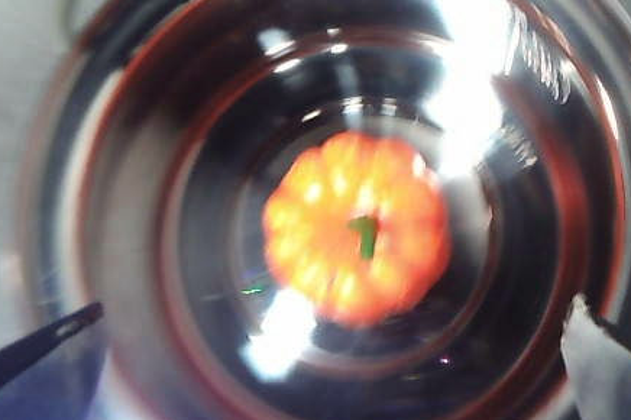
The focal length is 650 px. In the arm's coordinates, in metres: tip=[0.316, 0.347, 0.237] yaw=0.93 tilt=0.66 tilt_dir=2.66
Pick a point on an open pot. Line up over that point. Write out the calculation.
Open pot: at (356, 213)
Going straight down, the gripper lands at: (379, 354)
Error right in the image ≈ -0.006 m
Error up in the image ≈ 0.049 m
Image right, in the arm's axes = (cos(yaw), sin(yaw)) = (cos(0.93), sin(0.93)) = (0.598, 0.802)
Image up, in the arm's axes = (-sin(yaw), cos(yaw)) = (-0.802, 0.598)
Move = error right · image right + error up · image up = -0.006 · (0.598, 0.802) + 0.049 · (-0.802, 0.598) = (-0.043, 0.024) m
New position = tip + move = (0.316, 0.347) + (-0.043, 0.024) = (0.273, 0.371) m
Distance to move = √((-0.043)² + 0.024²) = 0.049 m
Lined up before moving (within 0.02 m)? 0.049 ≥ 0.02, so no
